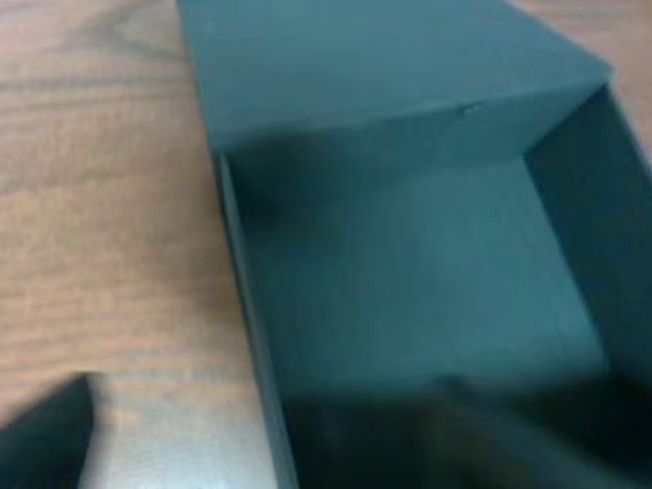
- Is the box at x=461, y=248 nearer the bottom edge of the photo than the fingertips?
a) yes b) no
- b)
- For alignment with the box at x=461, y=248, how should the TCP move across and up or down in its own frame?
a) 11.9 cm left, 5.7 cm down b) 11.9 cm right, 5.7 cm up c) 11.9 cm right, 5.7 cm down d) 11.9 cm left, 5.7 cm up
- c)
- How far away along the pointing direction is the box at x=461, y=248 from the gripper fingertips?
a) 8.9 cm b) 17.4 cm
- b)
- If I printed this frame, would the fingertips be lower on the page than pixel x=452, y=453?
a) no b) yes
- a)
